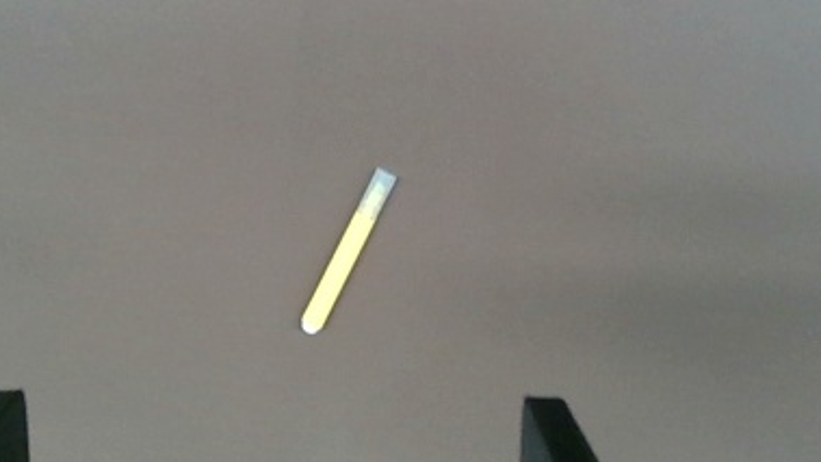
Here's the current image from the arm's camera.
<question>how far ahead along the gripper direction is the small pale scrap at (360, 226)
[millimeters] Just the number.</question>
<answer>432</answer>
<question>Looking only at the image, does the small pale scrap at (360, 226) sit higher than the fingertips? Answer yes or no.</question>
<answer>yes</answer>
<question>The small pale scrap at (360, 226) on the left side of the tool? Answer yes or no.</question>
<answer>no</answer>
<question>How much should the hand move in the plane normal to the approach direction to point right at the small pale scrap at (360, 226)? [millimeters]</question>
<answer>right by 30, down by 74</answer>
